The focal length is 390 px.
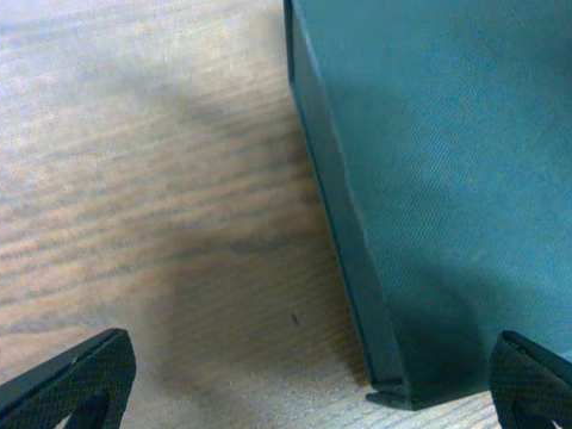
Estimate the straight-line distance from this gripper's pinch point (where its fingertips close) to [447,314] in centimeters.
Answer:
4.3

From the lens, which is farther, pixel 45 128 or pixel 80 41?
pixel 80 41

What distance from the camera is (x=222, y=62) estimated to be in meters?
0.252

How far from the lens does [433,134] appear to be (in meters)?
0.129

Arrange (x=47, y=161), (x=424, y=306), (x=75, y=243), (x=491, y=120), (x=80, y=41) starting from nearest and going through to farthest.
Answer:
(x=424, y=306) < (x=491, y=120) < (x=75, y=243) < (x=47, y=161) < (x=80, y=41)

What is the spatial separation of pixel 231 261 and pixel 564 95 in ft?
0.524

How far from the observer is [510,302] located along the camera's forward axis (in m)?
0.107

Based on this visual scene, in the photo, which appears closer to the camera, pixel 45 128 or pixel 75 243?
pixel 75 243

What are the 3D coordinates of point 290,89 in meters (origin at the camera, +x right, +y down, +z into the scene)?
(0.003, -0.078, 0.242)

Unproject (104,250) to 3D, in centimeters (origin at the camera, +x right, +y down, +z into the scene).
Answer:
(-9.4, 1.9, 20.6)

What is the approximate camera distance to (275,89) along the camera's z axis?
0.795 ft

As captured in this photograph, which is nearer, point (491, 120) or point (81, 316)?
point (491, 120)

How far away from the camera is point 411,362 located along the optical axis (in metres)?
0.102

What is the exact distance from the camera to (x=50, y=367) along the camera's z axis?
77 mm

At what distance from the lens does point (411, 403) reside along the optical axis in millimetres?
101

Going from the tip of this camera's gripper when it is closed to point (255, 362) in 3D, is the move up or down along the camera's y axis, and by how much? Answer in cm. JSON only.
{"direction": "down", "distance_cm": 3.5}

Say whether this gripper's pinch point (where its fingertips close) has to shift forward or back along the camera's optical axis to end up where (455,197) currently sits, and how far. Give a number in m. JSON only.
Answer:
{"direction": "forward", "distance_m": 0.025}

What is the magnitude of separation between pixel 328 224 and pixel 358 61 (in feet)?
0.293

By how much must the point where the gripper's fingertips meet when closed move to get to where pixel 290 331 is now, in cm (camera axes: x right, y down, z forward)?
(-0.3, 2.3, 9.1)

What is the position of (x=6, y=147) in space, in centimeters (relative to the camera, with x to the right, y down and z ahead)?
(-16.2, -3.9, 23.3)

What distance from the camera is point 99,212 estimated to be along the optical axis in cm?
21.4

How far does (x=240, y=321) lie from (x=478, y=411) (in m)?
0.117

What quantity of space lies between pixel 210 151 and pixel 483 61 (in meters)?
0.147

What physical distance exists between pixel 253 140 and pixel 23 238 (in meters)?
0.133

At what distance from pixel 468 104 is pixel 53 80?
0.807 feet

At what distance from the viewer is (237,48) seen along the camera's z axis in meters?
0.257

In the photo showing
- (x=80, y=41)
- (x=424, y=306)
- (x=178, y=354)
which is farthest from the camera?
(x=80, y=41)
